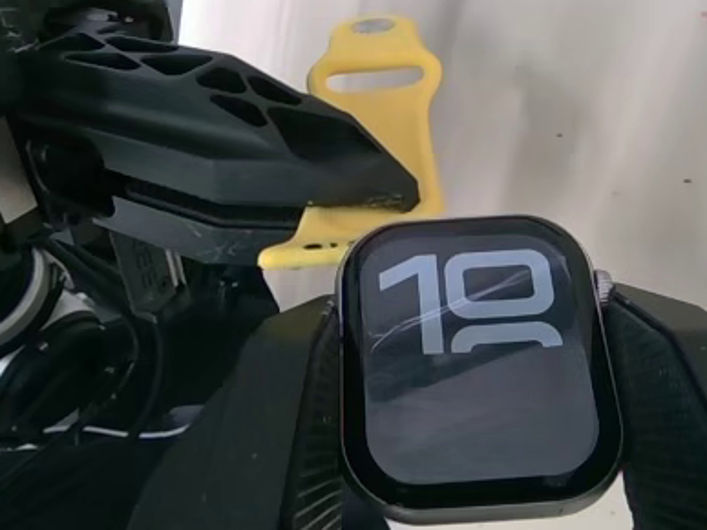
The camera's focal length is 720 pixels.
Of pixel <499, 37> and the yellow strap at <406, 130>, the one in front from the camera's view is the yellow strap at <406, 130>.
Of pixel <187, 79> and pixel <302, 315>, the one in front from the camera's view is pixel <302, 315>.
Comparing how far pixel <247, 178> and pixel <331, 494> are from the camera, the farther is pixel <247, 178>.
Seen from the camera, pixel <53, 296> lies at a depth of 0.364 meters.
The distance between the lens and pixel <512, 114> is 0.192 meters.
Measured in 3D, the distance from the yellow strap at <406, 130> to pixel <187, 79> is 0.046 meters.
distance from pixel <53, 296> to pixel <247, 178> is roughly 0.279 meters
